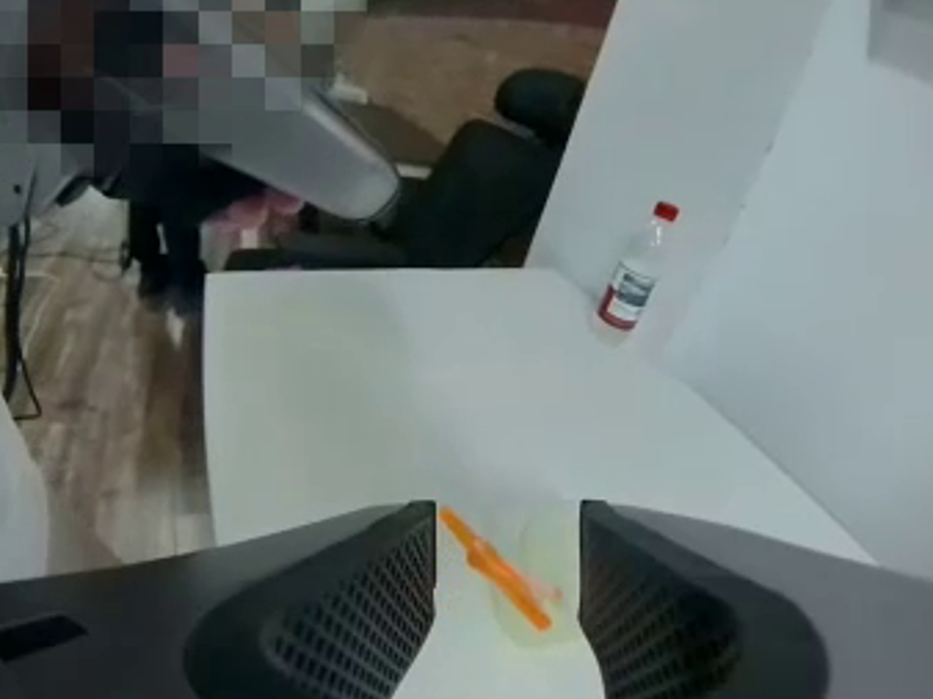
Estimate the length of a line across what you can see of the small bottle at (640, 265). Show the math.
Physical span: about 18.8 cm
Endpoints: (610, 325), (671, 204)
Span in the image = sqrt((671 - 610)^2 + (325 - 204)^2) = 136 px
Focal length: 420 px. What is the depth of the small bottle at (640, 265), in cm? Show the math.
Depth = focal length * physical span / span in the image = 420 * 18.8 / 136 = 58.1 cm
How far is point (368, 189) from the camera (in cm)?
13.7
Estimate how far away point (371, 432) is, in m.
0.382
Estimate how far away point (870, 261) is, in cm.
46.9
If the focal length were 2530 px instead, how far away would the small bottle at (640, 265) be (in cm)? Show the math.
Depth = focal length * physical span / span in the image = 2530 * 18.8 / 136 = 349.7 cm
